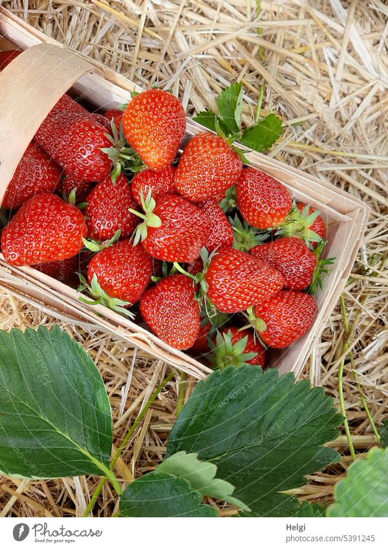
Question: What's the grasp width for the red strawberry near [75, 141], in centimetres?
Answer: 3.0 centimetres

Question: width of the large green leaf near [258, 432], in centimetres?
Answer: 8.2 centimetres

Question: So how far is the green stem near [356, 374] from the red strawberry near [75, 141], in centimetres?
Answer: 22.4 centimetres

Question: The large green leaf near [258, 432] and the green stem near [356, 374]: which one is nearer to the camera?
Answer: The large green leaf

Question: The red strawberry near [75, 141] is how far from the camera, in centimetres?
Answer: 39.9 centimetres

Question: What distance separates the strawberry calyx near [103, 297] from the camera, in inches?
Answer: 15.6 inches

